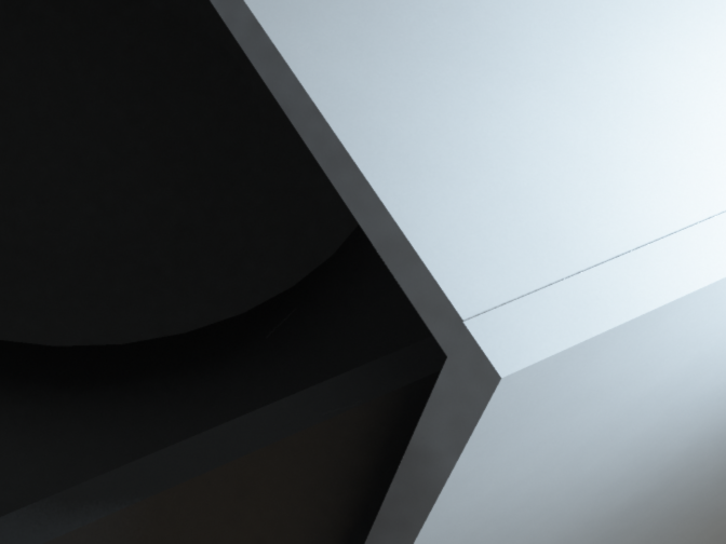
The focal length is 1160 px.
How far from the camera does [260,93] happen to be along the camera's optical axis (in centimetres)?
40.6

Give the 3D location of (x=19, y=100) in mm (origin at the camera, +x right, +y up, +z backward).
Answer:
(-114, 57, -387)

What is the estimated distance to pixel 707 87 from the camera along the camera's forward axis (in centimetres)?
25.4

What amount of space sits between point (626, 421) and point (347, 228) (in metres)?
0.117

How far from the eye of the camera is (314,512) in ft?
0.909

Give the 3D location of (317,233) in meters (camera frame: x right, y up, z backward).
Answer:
(-0.014, 0.012, -0.357)

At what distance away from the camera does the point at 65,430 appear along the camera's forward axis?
0.327 meters

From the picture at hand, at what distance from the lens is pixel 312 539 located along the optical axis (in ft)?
0.963

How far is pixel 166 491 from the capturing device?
0.722 feet

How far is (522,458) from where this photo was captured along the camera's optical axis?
25.2 centimetres

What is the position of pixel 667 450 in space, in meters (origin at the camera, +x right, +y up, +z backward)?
(0.087, -0.051, -0.330)

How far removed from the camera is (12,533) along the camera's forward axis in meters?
0.210

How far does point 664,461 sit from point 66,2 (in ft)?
0.850

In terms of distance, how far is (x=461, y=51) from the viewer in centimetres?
24.7
